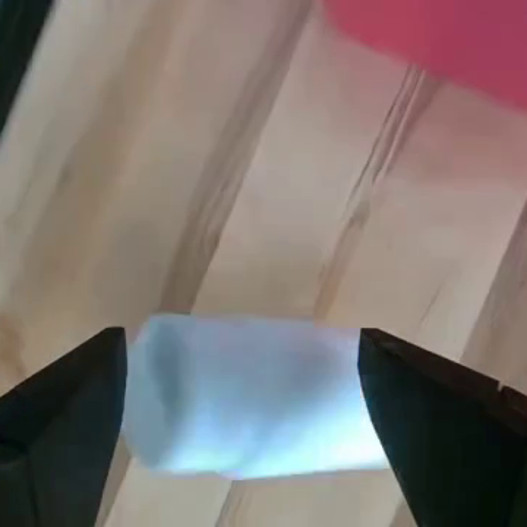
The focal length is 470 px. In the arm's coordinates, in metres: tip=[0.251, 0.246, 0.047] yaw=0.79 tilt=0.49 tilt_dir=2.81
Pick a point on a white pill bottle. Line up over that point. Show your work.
White pill bottle: pixel (240, 398)
Where the gripper would land: (265, 334)
Offset right in the image ≈ -0.005 m
Offset up in the image ≈ -0.016 m
Image right, in the arm's axes = (cos(yaw), sin(yaw)) = (cos(0.79), sin(0.79)) = (0.704, 0.710)
Image up, in the arm's axes = (-sin(yaw), cos(yaw)) = (-0.710, 0.704)
Move = offset right × image right + offset up × image up = -0.005 × (0.704, 0.710) + (-0.016) × (-0.710, 0.704) = (0.008, -0.015) m
Target = tip + move = (0.251, 0.246) + (0.008, -0.015) = (0.259, 0.231) m
Distance to move = √(0.008² + (-0.015)²) = 0.017 m
Lined up before the move (within 0.02 m)? 0.017 < 0.02, so yes
